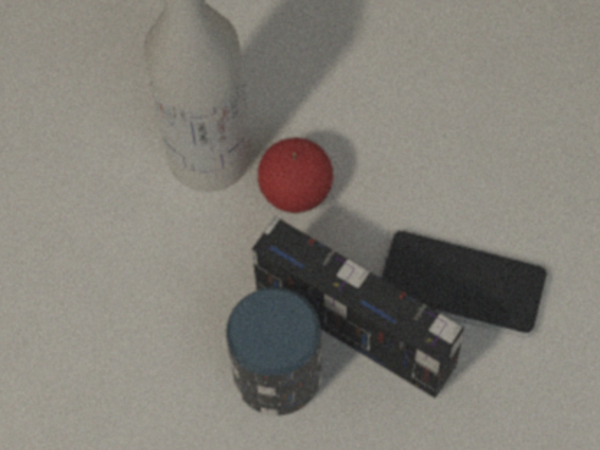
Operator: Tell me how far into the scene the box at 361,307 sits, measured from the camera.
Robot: About 1.22 meters
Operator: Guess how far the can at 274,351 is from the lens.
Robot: About 1.18 meters
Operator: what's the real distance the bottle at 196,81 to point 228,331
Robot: About 0.20 meters
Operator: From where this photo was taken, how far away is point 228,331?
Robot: About 1.19 meters
